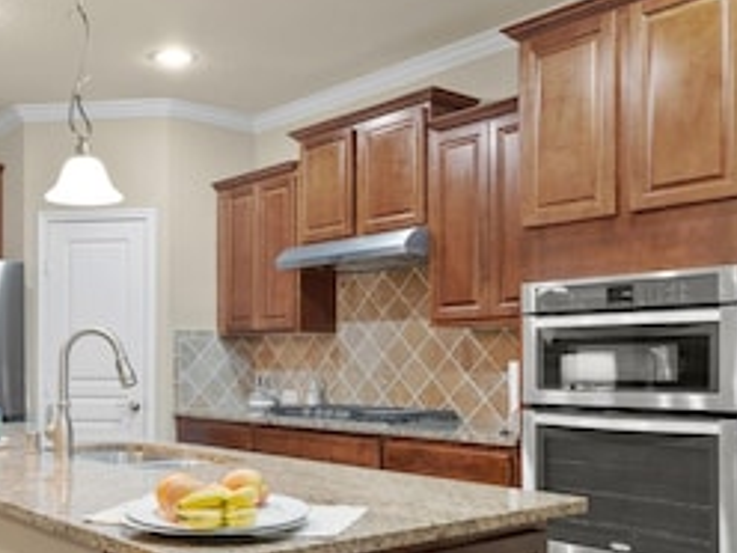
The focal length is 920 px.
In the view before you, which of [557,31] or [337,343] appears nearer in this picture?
[557,31]

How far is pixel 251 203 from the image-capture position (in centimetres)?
529

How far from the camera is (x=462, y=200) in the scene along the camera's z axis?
4178 millimetres

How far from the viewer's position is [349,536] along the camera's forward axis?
1521mm

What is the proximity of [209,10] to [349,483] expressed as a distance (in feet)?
8.66

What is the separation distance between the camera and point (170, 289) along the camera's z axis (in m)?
5.28

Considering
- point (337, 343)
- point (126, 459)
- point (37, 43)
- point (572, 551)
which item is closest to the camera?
point (126, 459)

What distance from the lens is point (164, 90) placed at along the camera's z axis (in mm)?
5220

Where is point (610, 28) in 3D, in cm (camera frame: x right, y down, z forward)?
(77, -80, 341)

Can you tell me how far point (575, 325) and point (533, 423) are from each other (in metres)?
0.39

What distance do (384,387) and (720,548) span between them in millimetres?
2176

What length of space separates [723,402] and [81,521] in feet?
6.95

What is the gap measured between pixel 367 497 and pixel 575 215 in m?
1.78

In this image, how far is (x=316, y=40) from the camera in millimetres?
4594

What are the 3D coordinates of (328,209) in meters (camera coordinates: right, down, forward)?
(-0.22, -0.32, 4.73)

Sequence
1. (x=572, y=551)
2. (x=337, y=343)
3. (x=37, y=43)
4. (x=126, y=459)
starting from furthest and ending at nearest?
(x=337, y=343), (x=37, y=43), (x=572, y=551), (x=126, y=459)

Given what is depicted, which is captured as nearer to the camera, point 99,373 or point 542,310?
point 542,310

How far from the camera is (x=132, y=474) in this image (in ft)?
7.51

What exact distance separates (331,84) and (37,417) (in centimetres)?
254

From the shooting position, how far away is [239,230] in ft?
17.6

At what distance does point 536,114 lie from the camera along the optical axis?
361 centimetres

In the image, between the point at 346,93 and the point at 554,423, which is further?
the point at 346,93

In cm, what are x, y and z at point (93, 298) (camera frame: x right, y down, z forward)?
(-161, 13, 523)
